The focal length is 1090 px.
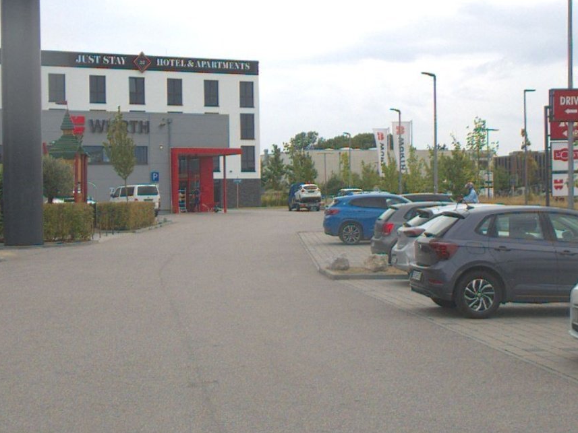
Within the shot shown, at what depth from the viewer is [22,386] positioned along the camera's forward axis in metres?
9.11

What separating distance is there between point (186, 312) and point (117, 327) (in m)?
2.00

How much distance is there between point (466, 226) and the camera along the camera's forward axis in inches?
588

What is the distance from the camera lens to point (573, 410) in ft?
27.2

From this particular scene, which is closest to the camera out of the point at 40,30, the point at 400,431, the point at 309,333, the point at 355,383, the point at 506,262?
the point at 400,431

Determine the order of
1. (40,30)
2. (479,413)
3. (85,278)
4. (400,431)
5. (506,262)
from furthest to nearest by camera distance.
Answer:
(40,30)
(85,278)
(506,262)
(479,413)
(400,431)

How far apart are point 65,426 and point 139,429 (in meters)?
0.52

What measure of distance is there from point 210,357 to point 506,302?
5397 millimetres

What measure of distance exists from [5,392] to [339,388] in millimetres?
2751

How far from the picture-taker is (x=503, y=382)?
9.47m

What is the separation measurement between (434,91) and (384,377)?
36.0m

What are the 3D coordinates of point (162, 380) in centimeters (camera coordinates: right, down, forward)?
(-111, 137, 952)

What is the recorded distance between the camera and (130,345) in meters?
11.8

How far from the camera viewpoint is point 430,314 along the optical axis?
594 inches

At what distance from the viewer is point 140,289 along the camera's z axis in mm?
19322

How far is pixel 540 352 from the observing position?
11.4 metres

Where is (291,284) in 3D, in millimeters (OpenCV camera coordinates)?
(43, 1195, 20132)

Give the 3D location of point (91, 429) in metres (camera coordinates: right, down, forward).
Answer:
(-1.33, 1.37, 7.31)

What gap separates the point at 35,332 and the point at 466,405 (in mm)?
6370

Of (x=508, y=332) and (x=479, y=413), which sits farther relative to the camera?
(x=508, y=332)

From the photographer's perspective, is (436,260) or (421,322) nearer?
(421,322)

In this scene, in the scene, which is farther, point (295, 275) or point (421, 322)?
point (295, 275)

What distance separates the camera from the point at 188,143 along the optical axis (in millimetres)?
76403
